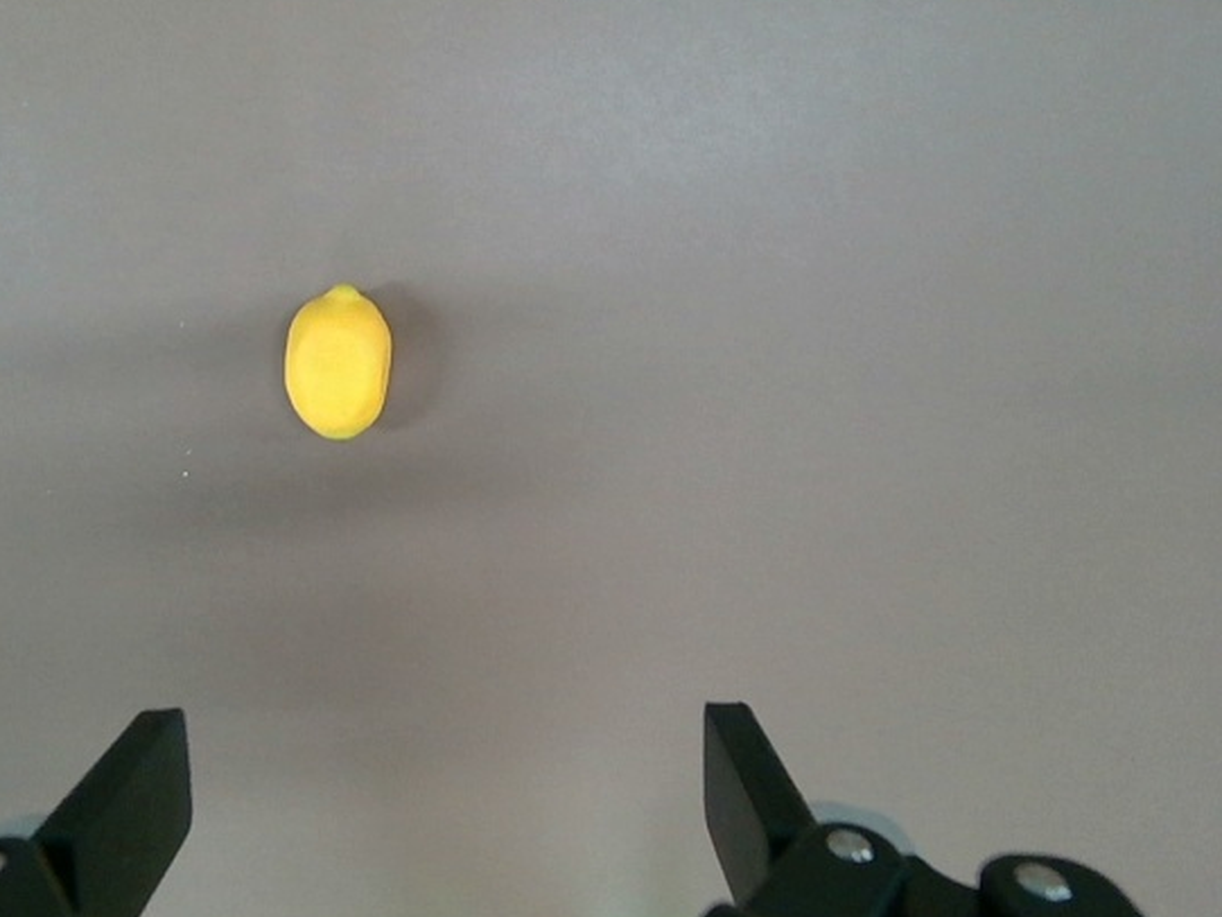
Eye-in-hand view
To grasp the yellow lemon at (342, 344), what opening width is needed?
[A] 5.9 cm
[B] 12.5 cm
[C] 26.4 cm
A
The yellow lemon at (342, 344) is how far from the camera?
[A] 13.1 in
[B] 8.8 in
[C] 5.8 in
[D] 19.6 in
D
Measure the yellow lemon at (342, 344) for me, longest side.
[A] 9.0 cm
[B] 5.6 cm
A
